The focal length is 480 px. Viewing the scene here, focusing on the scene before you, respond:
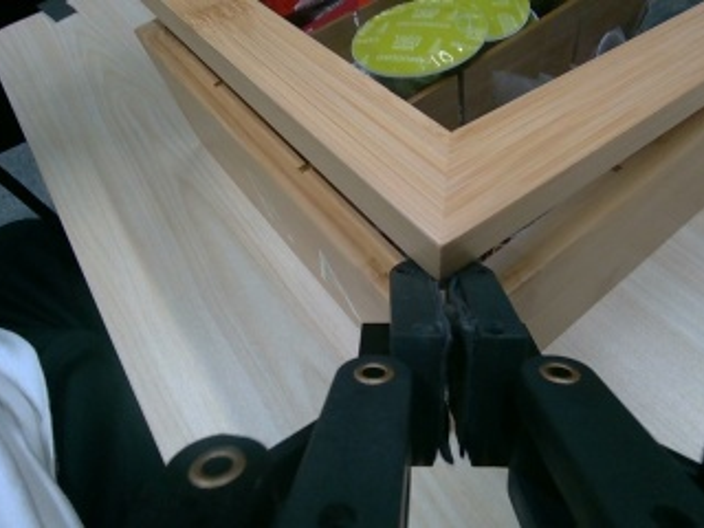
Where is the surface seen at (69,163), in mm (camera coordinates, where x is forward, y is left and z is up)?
(321, 179, 64)

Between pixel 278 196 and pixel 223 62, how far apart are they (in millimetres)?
48

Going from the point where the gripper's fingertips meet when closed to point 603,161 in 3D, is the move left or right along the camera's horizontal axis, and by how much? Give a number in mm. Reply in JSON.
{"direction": "right", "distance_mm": 34}

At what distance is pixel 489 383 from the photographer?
0.072 m

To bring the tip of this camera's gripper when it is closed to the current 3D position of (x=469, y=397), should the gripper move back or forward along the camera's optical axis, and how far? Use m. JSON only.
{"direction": "back", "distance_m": 0.038}

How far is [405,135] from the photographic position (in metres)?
0.098

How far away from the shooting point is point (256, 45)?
14.8 cm

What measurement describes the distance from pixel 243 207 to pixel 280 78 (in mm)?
146

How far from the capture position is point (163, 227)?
270mm

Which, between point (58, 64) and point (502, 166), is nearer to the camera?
point (502, 166)

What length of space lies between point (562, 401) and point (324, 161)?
0.077 metres

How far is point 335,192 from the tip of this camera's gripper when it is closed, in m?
0.049

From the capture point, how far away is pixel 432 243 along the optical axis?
84mm

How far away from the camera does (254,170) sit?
0.625ft

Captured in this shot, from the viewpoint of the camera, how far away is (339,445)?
5.6 centimetres

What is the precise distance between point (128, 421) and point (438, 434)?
252 mm

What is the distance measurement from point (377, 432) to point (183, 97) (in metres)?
0.222

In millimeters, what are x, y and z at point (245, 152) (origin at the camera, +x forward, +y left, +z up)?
(180, 39, 41)

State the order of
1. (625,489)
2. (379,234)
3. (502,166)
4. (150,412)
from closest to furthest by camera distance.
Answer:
1. (625,489)
2. (502,166)
3. (379,234)
4. (150,412)

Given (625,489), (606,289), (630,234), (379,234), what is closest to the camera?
(625,489)

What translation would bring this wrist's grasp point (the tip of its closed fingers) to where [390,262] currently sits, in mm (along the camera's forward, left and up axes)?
(3, 10, 7)

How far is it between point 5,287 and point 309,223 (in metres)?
0.270

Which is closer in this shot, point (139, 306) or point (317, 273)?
point (317, 273)

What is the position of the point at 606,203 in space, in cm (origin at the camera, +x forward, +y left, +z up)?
(11.8, -6.6, 1.6)

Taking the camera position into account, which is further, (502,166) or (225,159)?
(225,159)

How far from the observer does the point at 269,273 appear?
236 mm

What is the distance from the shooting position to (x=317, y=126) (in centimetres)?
10.6
